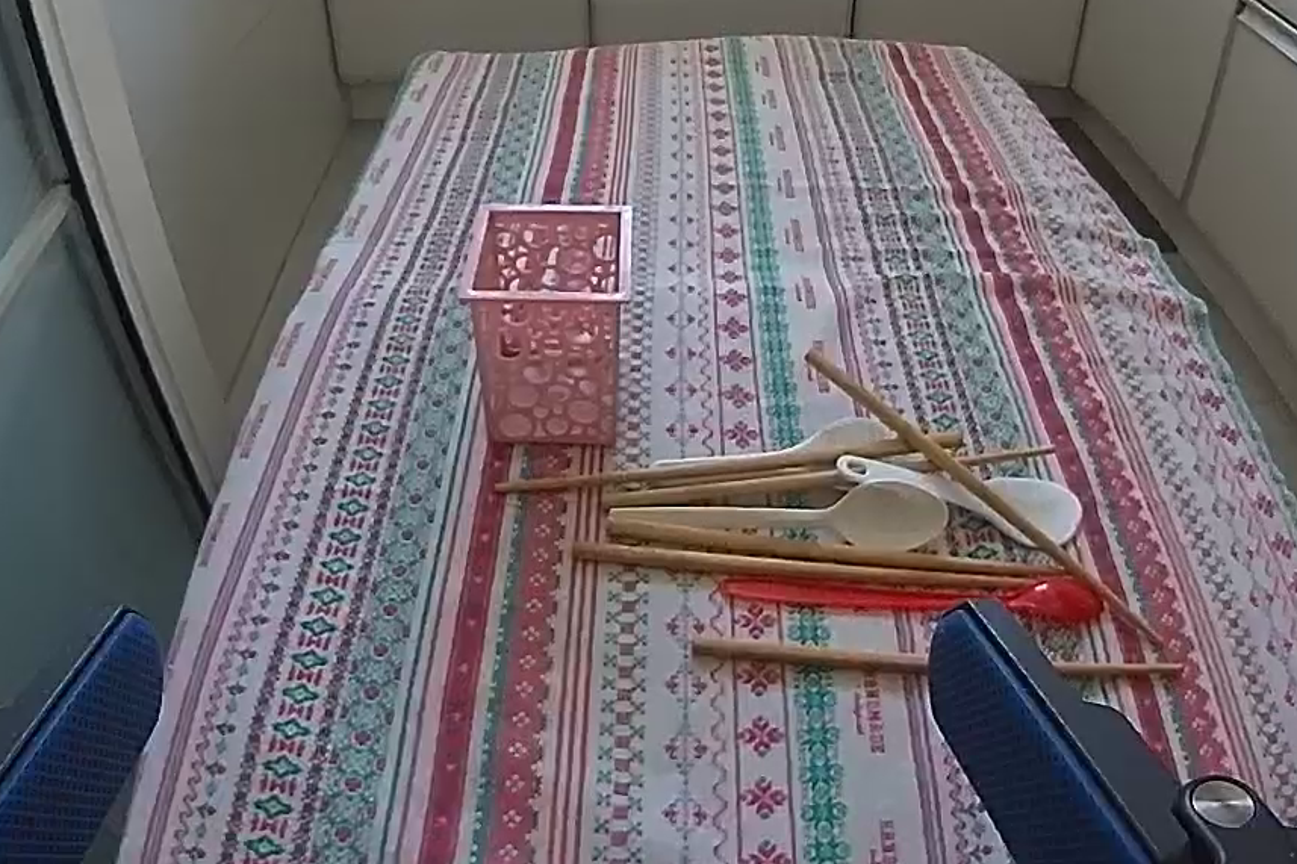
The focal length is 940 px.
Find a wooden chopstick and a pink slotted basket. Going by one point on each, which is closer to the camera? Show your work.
Wooden chopstick: at (816, 360), depth ≈ 47.9 cm
Pink slotted basket: at (547, 306), depth ≈ 42.5 cm
Compare the depths: 42.5 < 47.9
Closer: pink slotted basket
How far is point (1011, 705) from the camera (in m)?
0.090
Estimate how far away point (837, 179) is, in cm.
68.8
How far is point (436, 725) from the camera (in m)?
0.365
